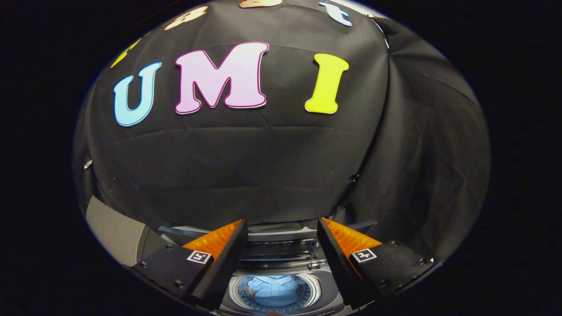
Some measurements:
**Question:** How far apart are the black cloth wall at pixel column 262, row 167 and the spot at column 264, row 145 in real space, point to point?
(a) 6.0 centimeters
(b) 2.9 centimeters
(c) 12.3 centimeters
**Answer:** (c) 12.3 centimeters

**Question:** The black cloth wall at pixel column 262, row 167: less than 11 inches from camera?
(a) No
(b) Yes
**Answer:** (a) No

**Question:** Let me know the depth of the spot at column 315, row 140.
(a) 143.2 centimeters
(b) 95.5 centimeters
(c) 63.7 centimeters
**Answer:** (c) 63.7 centimeters

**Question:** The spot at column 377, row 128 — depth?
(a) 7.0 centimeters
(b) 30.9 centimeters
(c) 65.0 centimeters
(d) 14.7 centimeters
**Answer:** (c) 65.0 centimeters

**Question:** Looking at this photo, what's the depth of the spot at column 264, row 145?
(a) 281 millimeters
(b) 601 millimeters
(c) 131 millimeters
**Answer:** (b) 601 millimeters

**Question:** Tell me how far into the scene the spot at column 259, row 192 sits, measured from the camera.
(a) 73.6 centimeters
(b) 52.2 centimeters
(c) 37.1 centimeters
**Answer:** (a) 73.6 centimeters

